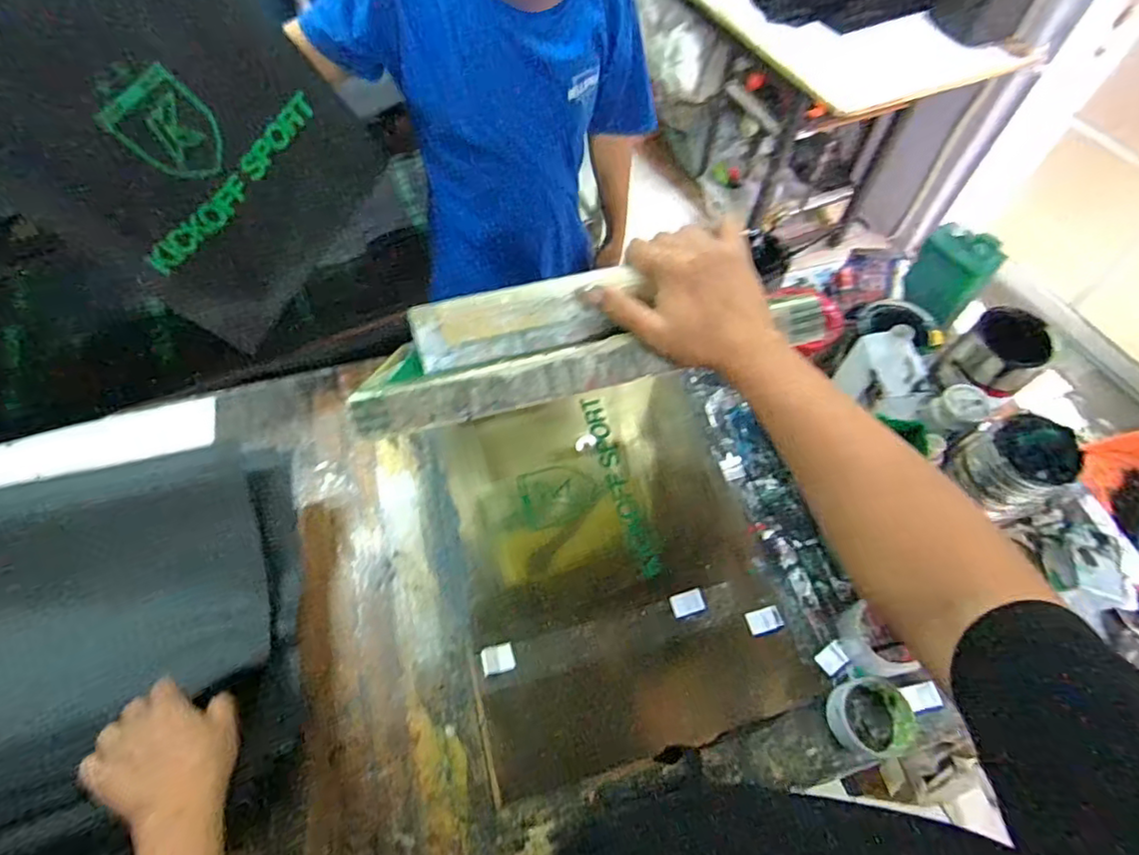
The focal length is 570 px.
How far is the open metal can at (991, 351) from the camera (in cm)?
79.6
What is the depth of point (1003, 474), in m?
0.69
